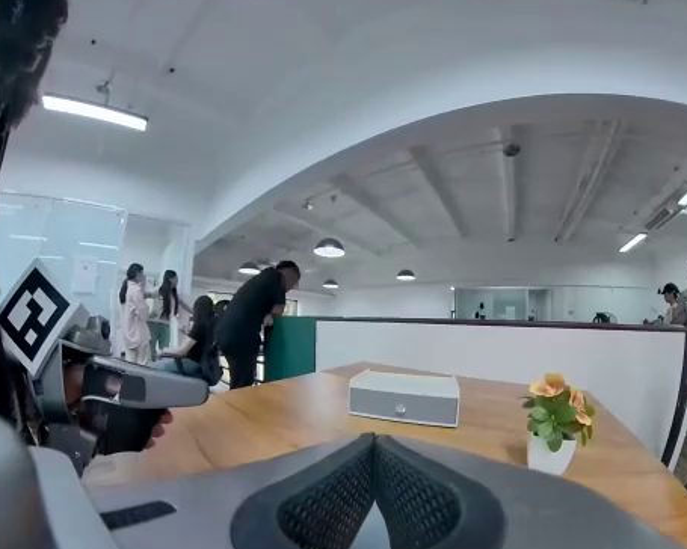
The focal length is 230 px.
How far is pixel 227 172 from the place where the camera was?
308.1cm

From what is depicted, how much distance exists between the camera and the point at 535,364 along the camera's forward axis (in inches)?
24.97

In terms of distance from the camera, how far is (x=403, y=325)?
1.021 meters

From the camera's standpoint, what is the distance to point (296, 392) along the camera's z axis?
0.606m

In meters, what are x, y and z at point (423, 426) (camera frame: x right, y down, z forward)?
(0.162, 0.311, 0.386)

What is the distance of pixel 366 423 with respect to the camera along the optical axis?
1.354 ft

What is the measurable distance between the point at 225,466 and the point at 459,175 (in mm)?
4471

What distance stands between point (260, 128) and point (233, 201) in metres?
0.923

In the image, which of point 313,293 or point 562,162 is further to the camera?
point 313,293

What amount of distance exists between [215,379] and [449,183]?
4595mm

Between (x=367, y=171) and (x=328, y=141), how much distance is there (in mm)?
2177

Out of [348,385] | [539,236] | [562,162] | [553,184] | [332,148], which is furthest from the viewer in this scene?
[539,236]

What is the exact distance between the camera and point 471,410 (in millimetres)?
448

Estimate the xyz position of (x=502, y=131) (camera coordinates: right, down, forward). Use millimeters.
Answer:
(2028, -2042, 2506)

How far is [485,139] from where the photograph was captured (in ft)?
8.928

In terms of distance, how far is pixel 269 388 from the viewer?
0.631 meters

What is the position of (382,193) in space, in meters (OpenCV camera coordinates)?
(0.725, -1.575, 4.367)

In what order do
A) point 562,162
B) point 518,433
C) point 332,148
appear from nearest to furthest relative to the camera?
point 518,433
point 332,148
point 562,162

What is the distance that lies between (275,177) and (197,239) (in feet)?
6.822

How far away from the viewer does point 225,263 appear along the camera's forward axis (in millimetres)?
5542

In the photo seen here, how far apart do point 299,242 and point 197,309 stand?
12.637 feet

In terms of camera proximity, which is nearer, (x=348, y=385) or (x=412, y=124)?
(x=348, y=385)

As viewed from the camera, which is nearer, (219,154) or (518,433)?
(518,433)
